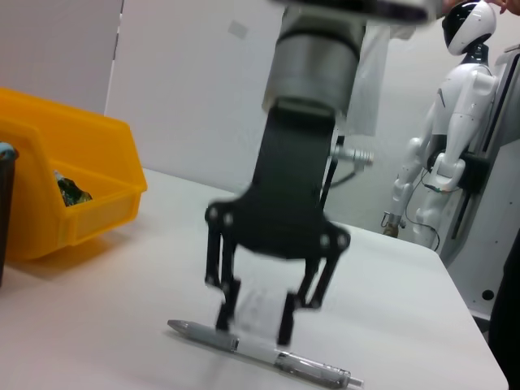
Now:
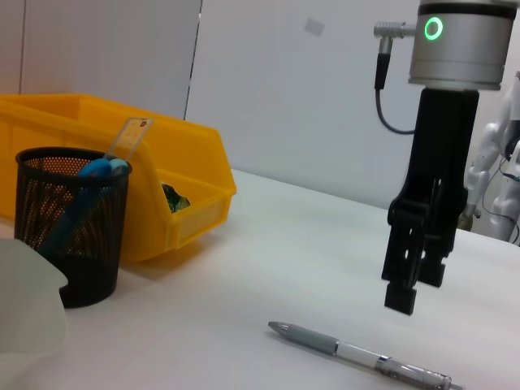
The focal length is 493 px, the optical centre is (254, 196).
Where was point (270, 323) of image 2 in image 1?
[169, 322]
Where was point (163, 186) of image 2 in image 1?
[63, 180]
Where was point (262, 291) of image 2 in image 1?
[167, 290]
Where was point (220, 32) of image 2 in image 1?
[142, 30]
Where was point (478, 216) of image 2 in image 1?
[403, 226]
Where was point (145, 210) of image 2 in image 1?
[37, 203]
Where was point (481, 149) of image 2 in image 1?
[406, 162]
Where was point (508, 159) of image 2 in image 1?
[429, 171]
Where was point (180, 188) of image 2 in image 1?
[83, 183]
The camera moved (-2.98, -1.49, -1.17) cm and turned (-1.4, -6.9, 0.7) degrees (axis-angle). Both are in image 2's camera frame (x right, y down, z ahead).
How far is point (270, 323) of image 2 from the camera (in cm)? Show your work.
Same point in image 1: (169, 322)
Lens distortion: small
Without the rotation = (169, 322) rotated by (1.4, 6.9, -0.7) degrees = (231, 308)
Parallax in x = 231 - 270 = -39 px
Pixels from centre = 231 - 254 = -23 px
Depth = (focal length * move right - pixels from centre * move ahead) / parallax = (493 * (-2.98) - (-23) * (-1.17)) / (-39) = (-1469.14 - 26.91) / (-39) = -1496.05 / (-39) = 38.4 cm
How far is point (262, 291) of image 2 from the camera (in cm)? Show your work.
Same point in image 1: (167, 290)
Lens distortion: small
Without the rotation = (167, 290) rotated by (1.4, 6.9, -0.7) degrees = (229, 277)
Parallax in x = 229 - 262 = -33 px
Pixels from centre = 229 - 254 = -25 px
Depth = (focal length * move right - pixels from centre * move ahead) / parallax = (493 * (-2.98) - (-25) * (-1.17)) / (-33) = (-1469.14 - 29.25) / (-33) = -1498.39 / (-33) = 45.4 cm
